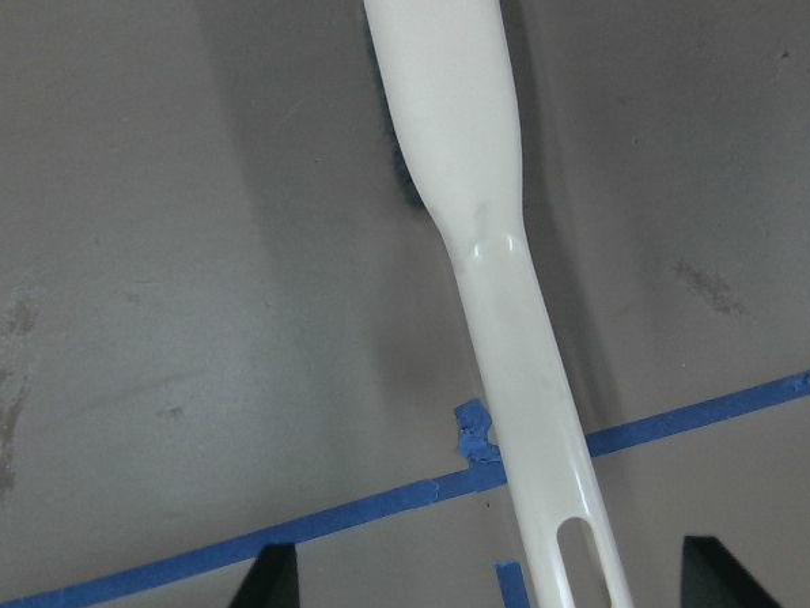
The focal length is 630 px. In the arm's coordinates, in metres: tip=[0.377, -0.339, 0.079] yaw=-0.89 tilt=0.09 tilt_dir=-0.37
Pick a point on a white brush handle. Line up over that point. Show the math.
White brush handle: pixel (442, 48)
Going straight down, the gripper lands at: (450, 458)
Error right in the image ~ -0.006 m
Error up in the image ~ 0.134 m
Image right, in the arm's axes = (cos(yaw), sin(yaw)) = (cos(-0.89), sin(-0.89)) = (0.629, -0.777)
Image up, in the arm's axes = (-sin(yaw), cos(yaw)) = (0.777, 0.629)
Move = error right * image right + error up * image up = -0.006 * (0.629, -0.777) + 0.134 * (0.777, 0.629) = (0.100, 0.089) m
Target = tip + move = (0.377, -0.339) + (0.100, 0.089) = (0.477, -0.250) m
Distance to move = sqrt(0.100**2 + 0.089**2) = 0.134 m
Lined up already (within 0.02 m)? 0.134 >= 0.02, so no
